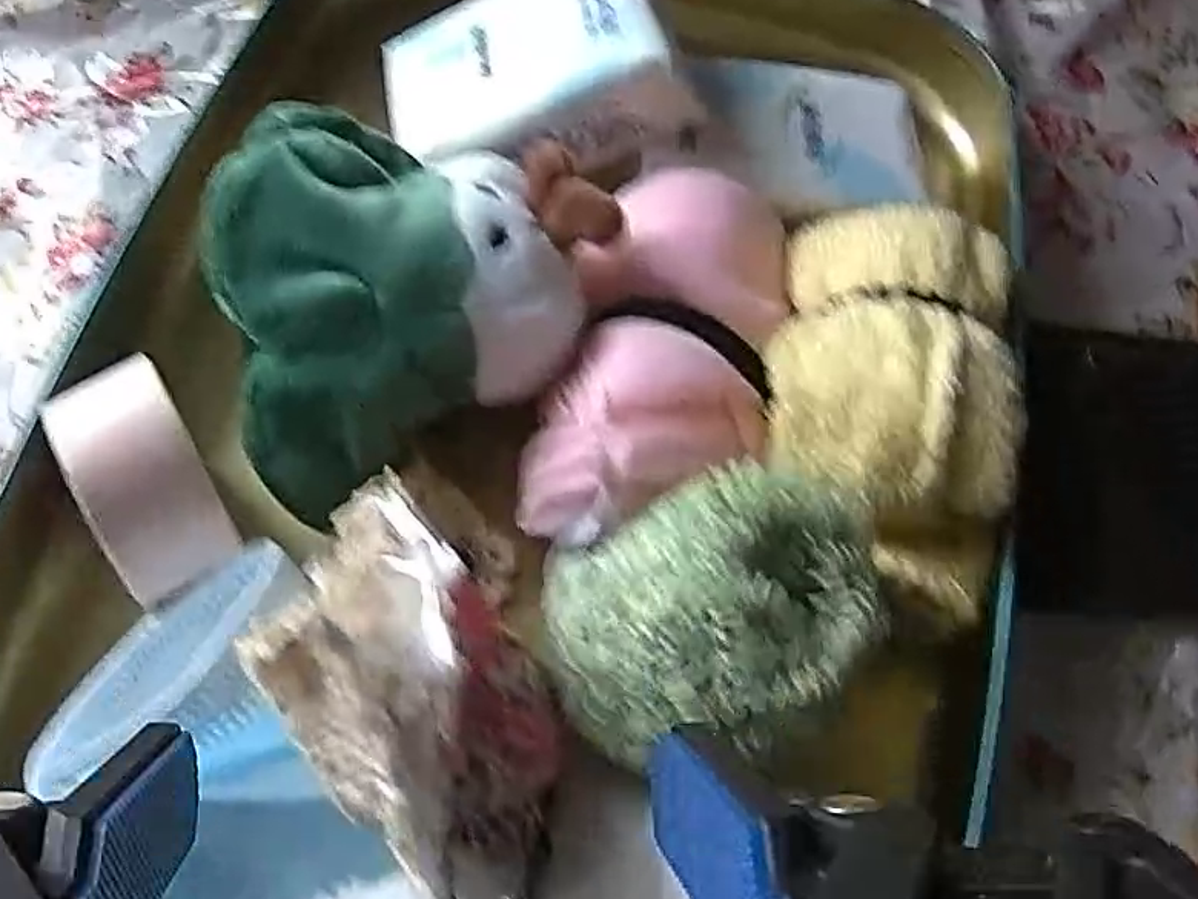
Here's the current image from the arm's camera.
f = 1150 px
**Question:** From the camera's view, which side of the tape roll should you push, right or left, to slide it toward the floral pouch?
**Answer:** left

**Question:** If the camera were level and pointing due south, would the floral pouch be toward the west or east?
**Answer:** east

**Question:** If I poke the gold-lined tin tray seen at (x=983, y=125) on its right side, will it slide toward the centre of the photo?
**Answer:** yes

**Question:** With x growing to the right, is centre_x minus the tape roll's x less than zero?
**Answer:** no

